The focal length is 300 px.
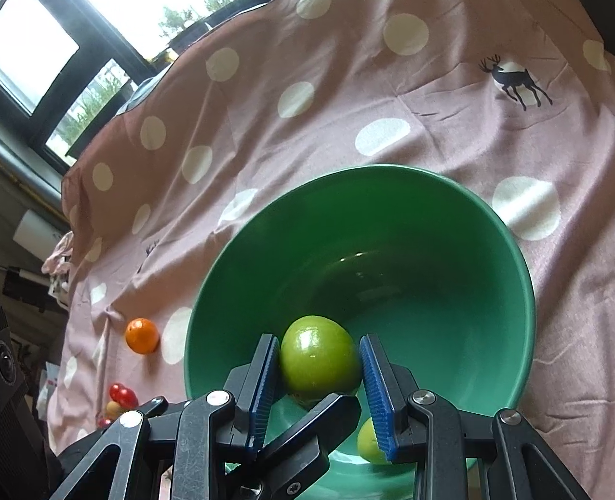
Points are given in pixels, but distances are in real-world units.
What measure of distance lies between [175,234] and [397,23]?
45.5 centimetres

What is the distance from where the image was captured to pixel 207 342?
0.194 meters

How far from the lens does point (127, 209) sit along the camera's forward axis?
58.8 centimetres

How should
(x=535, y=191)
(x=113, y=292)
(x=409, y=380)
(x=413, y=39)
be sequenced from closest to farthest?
1. (x=409, y=380)
2. (x=535, y=191)
3. (x=413, y=39)
4. (x=113, y=292)

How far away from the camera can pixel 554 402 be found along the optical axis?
11.7 centimetres

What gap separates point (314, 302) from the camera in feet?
0.788

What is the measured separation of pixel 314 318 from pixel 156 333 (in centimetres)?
29.3

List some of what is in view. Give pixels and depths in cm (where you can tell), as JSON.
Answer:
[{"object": "green bowl", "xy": [464, 244], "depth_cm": 16.0}, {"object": "green apple", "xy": [317, 359], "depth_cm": 10.5}, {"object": "smaller green fruit", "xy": [370, 441]}, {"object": "orange", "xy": [142, 335], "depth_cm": 31.4}]

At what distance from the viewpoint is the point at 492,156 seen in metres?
0.232

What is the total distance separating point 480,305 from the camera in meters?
0.157

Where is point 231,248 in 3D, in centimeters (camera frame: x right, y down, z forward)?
(-5.7, -0.2, 21.7)

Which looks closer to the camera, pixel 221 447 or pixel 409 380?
pixel 221 447

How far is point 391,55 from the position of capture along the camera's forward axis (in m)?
0.350

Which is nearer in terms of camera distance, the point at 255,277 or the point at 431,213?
the point at 431,213

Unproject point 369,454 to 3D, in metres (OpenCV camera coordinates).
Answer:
(0.035, 0.116, 0.138)

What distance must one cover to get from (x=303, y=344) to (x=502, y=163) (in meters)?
0.246

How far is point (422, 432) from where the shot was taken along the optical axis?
6.5 centimetres

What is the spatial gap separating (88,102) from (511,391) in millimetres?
1564
